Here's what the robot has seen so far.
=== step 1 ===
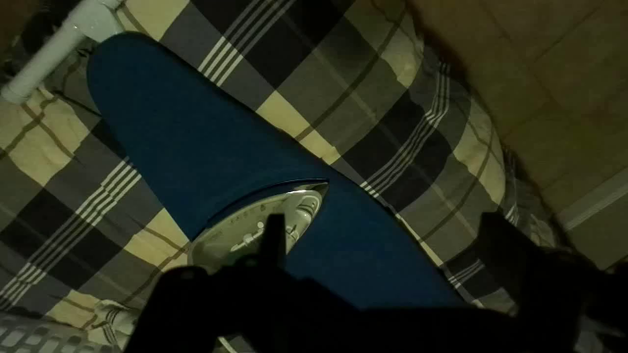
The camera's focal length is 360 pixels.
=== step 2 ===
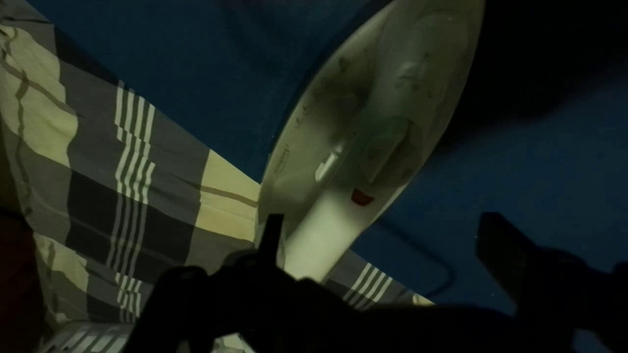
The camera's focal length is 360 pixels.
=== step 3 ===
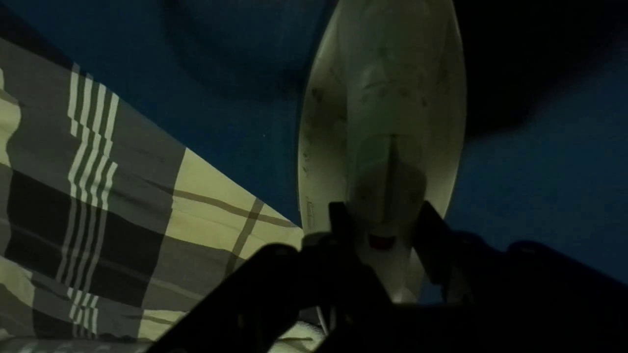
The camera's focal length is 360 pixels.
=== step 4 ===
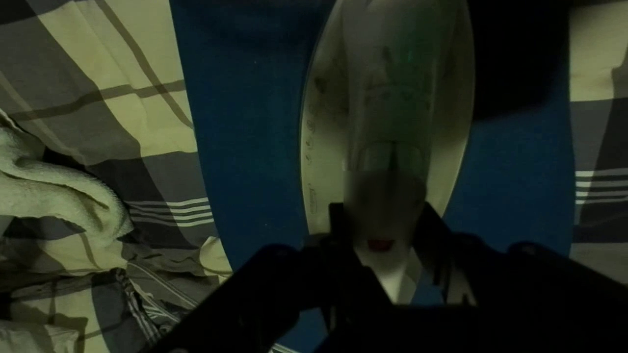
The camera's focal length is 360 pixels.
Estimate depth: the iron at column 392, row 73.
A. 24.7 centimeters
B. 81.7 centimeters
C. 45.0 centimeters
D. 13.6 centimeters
D. 13.6 centimeters
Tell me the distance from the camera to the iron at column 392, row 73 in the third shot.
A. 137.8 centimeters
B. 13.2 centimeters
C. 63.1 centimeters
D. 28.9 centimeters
B. 13.2 centimeters
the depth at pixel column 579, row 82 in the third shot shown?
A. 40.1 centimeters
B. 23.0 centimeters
B. 23.0 centimeters
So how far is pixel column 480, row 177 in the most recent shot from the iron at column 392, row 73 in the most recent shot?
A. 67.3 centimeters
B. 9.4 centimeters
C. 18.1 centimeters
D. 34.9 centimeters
C. 18.1 centimeters
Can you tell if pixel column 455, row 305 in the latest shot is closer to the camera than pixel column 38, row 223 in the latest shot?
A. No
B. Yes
B. Yes
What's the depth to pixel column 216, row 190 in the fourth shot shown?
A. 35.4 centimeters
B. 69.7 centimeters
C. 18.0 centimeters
A. 35.4 centimeters
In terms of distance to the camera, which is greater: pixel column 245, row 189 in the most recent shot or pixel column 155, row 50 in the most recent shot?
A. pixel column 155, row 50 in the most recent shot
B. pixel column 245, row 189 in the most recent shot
B. pixel column 245, row 189 in the most recent shot
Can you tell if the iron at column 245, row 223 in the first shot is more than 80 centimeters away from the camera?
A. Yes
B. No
B. No
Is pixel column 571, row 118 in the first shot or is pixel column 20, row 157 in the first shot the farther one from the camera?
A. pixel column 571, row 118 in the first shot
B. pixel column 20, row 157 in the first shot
A. pixel column 571, row 118 in the first shot
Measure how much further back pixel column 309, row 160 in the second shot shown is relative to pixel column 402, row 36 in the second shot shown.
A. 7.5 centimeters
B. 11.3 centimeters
A. 7.5 centimeters
